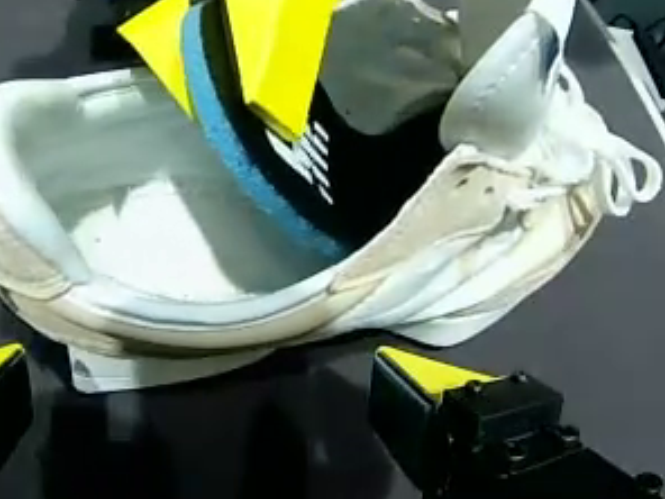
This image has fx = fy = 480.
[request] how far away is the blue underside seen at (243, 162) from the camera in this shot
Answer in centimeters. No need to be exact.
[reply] 9
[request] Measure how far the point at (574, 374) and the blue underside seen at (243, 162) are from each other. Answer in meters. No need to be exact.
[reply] 0.23
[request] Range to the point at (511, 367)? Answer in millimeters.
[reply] 222
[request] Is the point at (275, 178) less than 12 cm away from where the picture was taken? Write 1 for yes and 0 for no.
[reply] 1
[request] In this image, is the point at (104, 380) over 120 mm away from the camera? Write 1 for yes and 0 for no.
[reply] 1
